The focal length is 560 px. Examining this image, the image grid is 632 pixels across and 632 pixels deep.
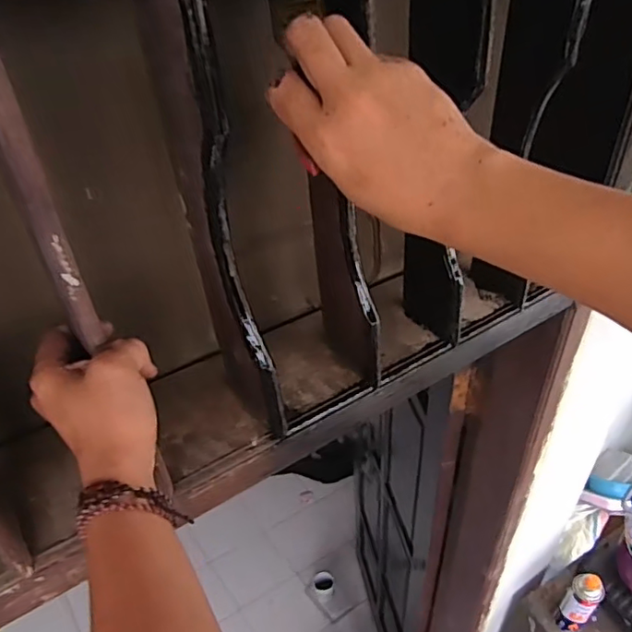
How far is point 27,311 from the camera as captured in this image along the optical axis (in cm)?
48.2

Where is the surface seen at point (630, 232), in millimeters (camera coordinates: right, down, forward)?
(149, -37, 259)

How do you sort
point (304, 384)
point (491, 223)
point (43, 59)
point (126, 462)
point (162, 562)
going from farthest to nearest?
point (304, 384)
point (43, 59)
point (126, 462)
point (162, 562)
point (491, 223)

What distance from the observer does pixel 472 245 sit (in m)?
0.30

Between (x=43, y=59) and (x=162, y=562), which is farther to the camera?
(x=43, y=59)

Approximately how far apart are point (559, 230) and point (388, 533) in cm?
161.0

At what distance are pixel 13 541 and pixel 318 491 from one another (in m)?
2.46

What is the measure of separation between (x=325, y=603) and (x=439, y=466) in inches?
58.14

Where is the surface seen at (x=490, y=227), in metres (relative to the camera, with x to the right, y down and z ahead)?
(0.091, -0.042, 0.290)

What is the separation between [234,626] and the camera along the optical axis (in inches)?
79.67

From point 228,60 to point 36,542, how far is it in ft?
1.27

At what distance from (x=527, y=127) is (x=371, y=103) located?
31.2 cm

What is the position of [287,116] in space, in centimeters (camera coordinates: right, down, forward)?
(-1.1, -9.6, 31.3)

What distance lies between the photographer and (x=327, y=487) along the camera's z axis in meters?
2.72

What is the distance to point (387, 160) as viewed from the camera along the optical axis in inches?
11.69

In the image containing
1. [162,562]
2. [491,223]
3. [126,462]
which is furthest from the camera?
[126,462]

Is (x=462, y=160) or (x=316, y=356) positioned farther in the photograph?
(x=316, y=356)

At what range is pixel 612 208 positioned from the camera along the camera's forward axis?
264 millimetres

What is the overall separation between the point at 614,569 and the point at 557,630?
198 mm

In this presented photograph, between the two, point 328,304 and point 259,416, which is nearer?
point 259,416

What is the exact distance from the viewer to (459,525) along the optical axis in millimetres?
1125

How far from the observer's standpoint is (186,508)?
1.466 feet

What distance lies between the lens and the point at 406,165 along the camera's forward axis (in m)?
0.30
